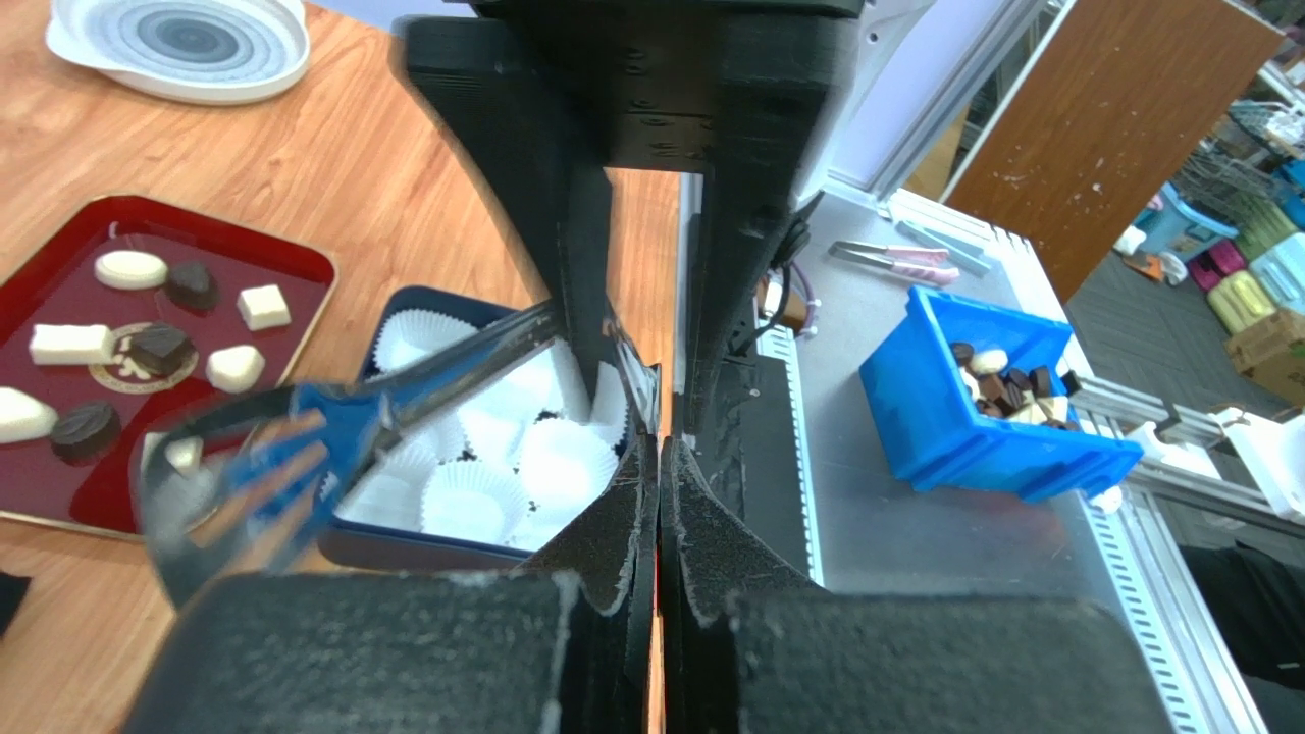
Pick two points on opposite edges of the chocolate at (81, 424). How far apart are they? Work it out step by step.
Physical size ~ 2.9 cm
Opposite edges: (73, 408), (96, 454)
Apparent size = sqrt((96 - 73)**2 + (454 - 408)**2) = 51 px
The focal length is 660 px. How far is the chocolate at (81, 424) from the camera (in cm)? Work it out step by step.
Depth = focal length * physical size / apparent size = 660 * 2.9 / 51 = 37.5 cm
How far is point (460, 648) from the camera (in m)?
0.032
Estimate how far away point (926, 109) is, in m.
0.810
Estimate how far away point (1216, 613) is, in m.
0.874
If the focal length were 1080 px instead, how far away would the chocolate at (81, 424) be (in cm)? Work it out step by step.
Depth = focal length * physical size / apparent size = 1080 * 2.9 / 51 = 61.4 cm
